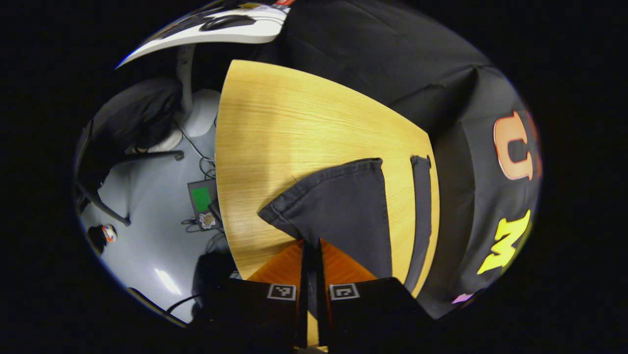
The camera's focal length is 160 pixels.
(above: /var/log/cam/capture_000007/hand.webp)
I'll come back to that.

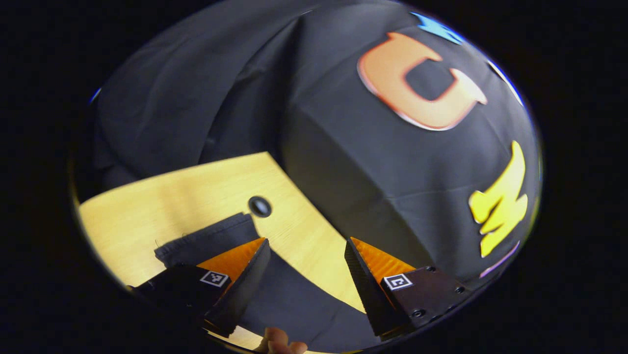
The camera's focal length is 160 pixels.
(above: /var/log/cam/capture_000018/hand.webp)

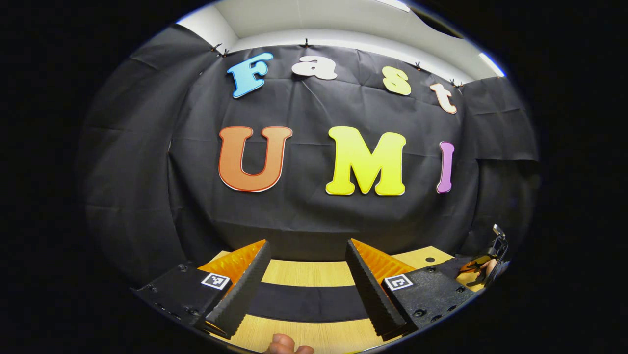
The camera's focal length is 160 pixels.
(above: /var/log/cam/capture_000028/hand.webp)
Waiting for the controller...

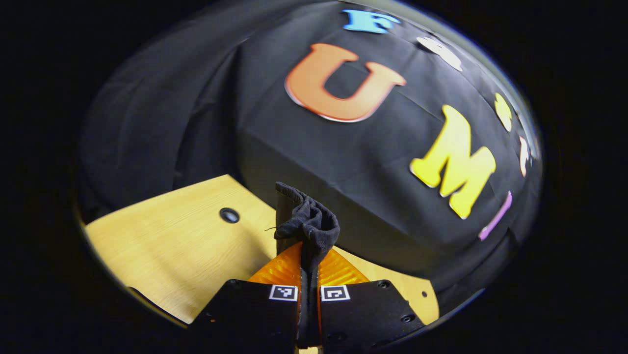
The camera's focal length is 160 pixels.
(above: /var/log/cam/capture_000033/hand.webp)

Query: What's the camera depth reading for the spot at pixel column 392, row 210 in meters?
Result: It's roughly 0.405 m from the lens.
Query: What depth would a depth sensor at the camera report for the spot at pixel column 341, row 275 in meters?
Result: Roughly 0.077 m from the viewpoint.
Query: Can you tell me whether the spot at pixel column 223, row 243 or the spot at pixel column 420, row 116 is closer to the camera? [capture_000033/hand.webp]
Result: It's the spot at pixel column 223, row 243.
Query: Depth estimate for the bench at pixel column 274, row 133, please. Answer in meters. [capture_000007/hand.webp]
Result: That's 0.142 m.
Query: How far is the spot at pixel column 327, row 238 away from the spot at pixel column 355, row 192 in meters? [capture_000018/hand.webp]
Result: That's roughly 0.150 m.
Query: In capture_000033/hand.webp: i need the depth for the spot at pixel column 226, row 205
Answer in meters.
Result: Looks like 0.374 m.
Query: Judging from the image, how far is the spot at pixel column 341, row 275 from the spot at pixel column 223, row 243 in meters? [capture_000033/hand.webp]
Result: The distance is about 0.289 m.
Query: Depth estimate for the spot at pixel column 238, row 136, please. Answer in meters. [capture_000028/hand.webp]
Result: The camera is 0.578 m from the spot at pixel column 238, row 136.
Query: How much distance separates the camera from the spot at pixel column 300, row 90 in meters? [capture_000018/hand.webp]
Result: I'd say 0.320 m.
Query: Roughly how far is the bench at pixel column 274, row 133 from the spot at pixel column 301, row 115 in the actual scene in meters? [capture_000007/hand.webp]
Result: That's roughly 0.043 m.
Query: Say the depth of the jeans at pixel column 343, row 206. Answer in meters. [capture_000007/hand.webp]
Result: Depth: 0.172 m.
